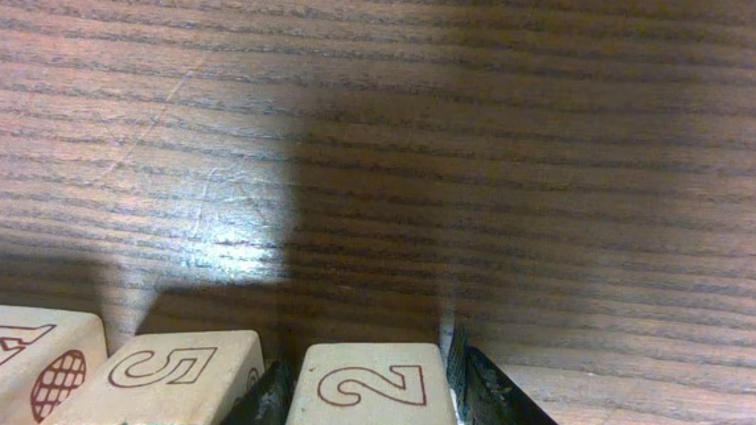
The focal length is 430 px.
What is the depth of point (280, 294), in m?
0.094
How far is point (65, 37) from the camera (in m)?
0.081
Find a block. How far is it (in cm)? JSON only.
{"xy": [370, 421], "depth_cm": 7.2}
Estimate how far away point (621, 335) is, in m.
0.094
